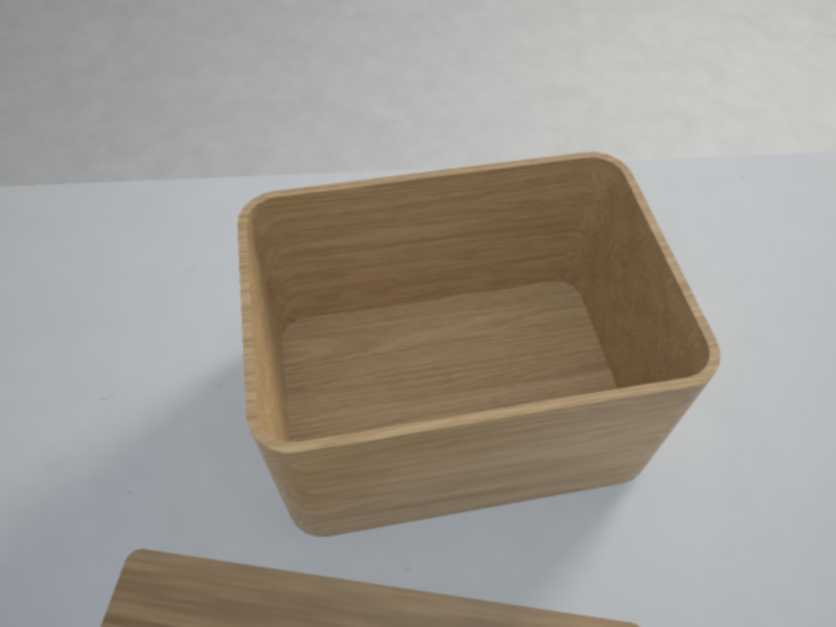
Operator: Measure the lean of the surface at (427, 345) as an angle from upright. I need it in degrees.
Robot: 90°
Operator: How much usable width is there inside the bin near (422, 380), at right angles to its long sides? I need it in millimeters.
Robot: 147 millimetres
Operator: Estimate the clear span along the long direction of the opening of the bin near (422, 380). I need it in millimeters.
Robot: 212 millimetres
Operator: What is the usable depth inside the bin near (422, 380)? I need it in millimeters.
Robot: 119 millimetres
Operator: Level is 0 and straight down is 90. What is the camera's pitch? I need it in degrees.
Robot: 56°
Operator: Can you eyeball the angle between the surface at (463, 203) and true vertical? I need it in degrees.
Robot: 0°
